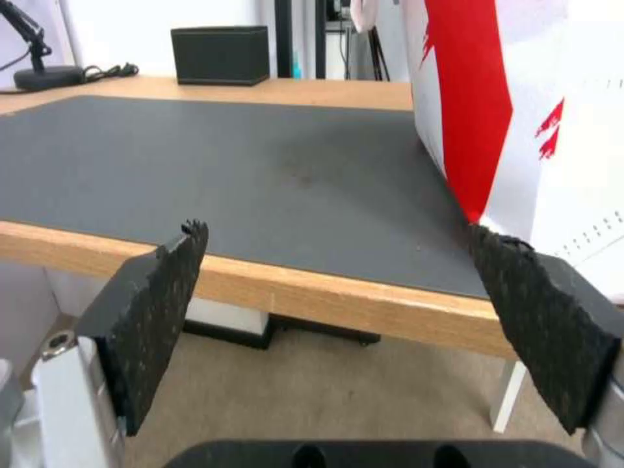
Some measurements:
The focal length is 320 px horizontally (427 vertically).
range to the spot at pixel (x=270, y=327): 49.5 inches
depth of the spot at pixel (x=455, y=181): 9.3 inches
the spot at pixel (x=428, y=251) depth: 9.8 inches
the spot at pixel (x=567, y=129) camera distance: 6.7 inches
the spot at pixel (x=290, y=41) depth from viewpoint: 37.7 inches
